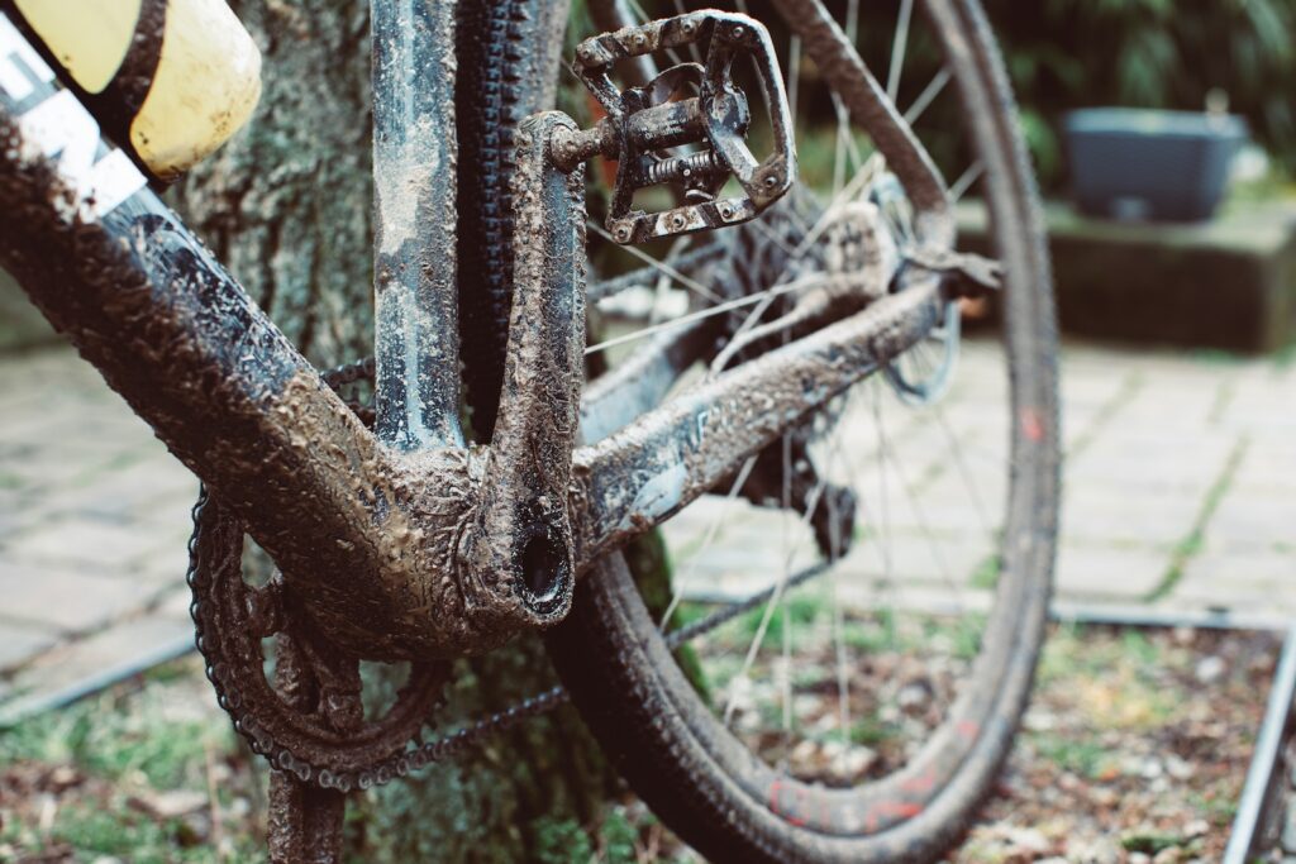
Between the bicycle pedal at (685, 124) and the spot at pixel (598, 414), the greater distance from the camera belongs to the spot at pixel (598, 414).
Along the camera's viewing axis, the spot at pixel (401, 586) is 103.2 cm out.
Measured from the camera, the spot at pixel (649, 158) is 104.7 cm away.
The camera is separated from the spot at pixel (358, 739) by 107.8 cm.
